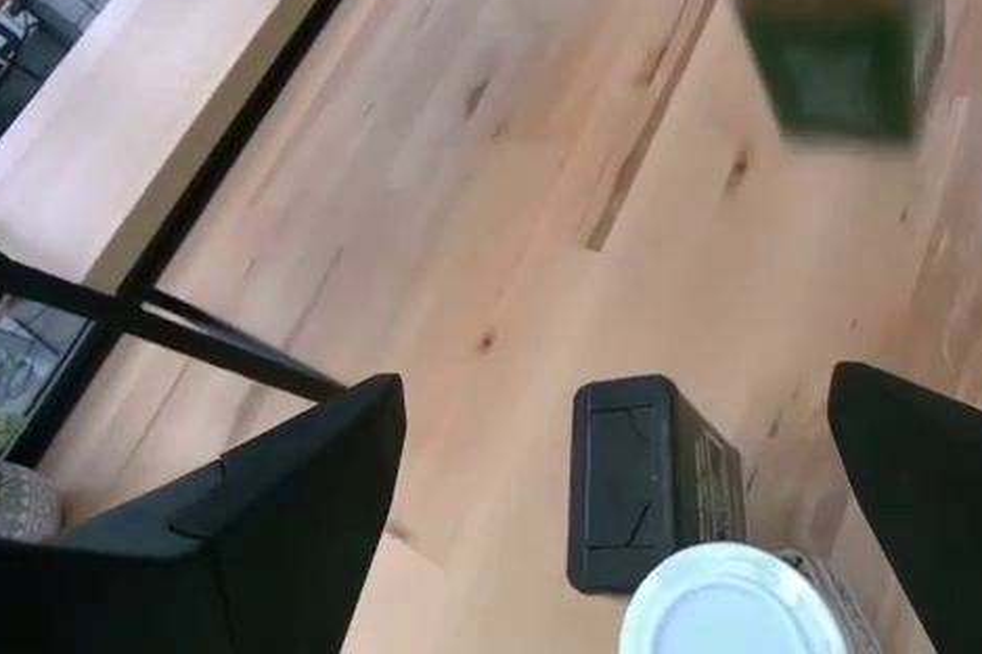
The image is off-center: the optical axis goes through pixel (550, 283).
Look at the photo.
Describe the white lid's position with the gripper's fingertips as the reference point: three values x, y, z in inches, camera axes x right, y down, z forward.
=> [0.9, 1.7, 0.9]
